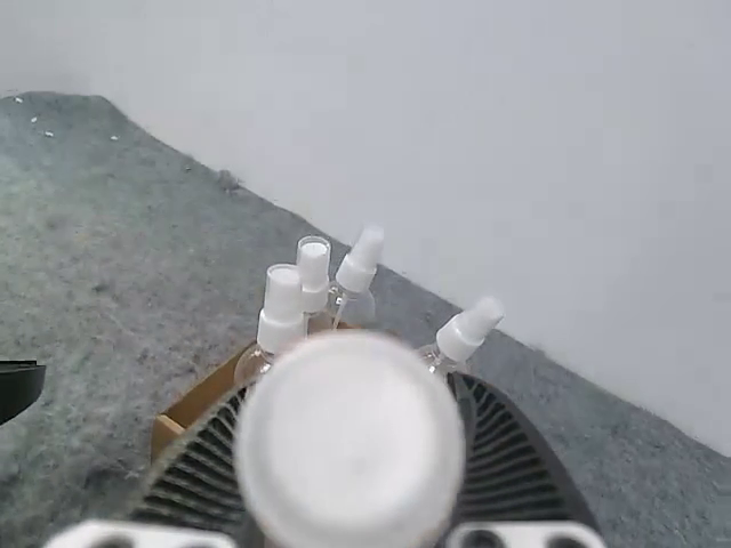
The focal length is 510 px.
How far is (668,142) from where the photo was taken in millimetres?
416

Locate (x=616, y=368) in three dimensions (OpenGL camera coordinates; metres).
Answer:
(0.231, -0.090, -0.500)

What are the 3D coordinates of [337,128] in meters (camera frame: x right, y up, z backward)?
(-0.043, 0.157, -0.553)

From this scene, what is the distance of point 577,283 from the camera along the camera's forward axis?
0.488m

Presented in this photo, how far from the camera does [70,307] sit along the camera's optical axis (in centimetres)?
39.6

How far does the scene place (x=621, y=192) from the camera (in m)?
0.444

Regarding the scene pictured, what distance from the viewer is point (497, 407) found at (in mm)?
107

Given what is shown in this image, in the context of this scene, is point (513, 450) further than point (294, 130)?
No

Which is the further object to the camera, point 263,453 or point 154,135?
point 154,135

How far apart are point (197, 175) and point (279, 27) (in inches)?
7.75

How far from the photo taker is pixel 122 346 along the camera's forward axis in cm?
37.9

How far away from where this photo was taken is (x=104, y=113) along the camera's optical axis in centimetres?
68.8

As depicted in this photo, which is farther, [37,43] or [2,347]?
[37,43]

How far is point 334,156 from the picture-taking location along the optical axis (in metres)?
0.567

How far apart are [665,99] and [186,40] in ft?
1.670

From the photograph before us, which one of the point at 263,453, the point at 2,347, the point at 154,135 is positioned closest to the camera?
the point at 263,453

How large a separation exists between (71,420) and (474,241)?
14.74 inches

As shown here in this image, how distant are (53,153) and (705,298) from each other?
668 mm

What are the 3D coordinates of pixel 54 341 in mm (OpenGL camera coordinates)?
(-229, -48, -366)

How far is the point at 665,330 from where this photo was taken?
0.465m

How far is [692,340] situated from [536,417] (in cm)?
15.6

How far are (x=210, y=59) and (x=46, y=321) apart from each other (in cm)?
36.1

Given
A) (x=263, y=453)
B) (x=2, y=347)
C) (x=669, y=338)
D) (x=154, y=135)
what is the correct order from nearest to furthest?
1. (x=263, y=453)
2. (x=2, y=347)
3. (x=669, y=338)
4. (x=154, y=135)
